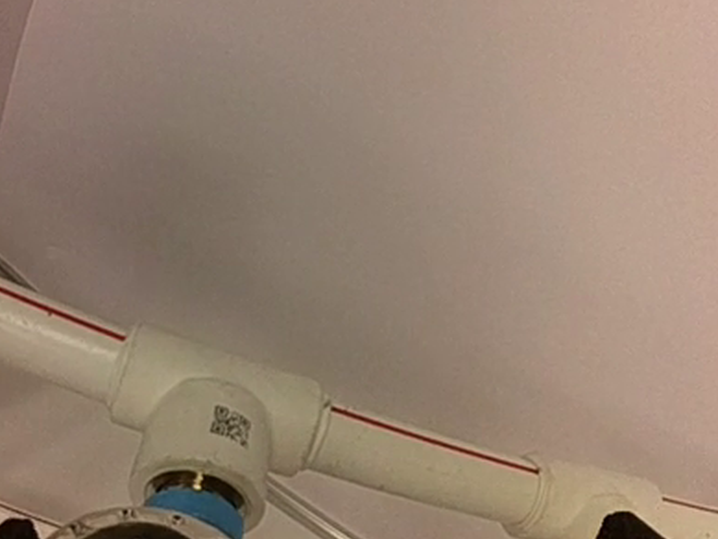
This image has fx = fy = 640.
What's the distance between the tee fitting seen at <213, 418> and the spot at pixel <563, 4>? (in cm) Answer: About 46.7 centimetres.
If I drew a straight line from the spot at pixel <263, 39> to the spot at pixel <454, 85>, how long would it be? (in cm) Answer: About 20.1 centimetres.
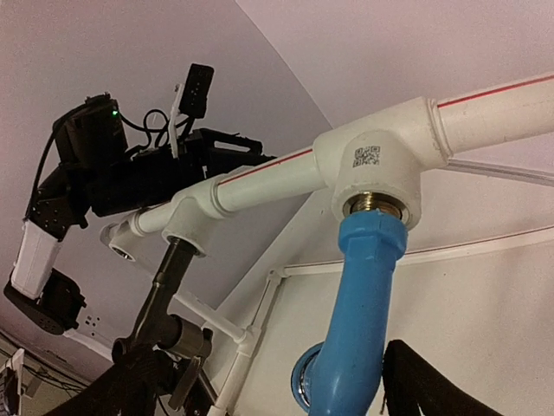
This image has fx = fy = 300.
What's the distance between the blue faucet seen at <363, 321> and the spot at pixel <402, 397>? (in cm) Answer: About 3.0 centimetres.
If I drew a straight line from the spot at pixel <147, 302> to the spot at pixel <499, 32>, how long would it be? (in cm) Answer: About 56.8 centimetres.
